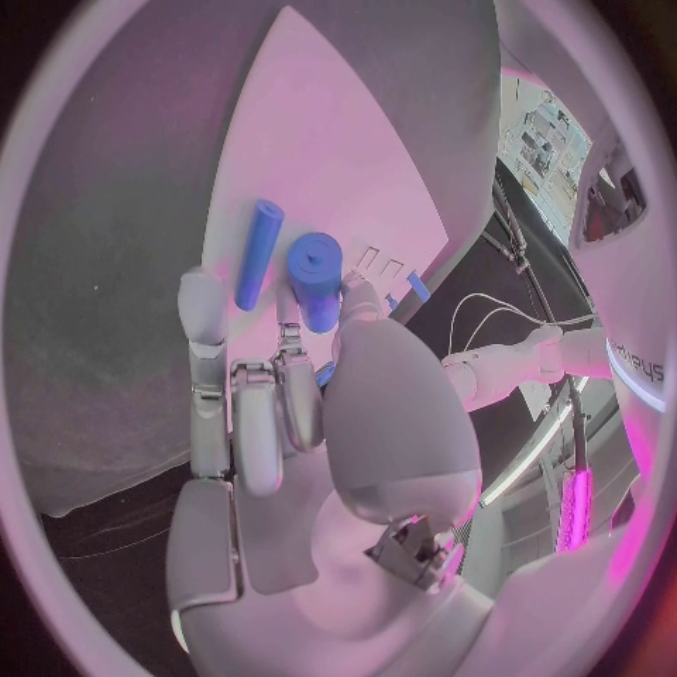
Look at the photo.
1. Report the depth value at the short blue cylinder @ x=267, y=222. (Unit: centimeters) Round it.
Approximately 7 cm.
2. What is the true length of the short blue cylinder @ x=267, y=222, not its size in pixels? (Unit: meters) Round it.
Approximately 0.05 m.
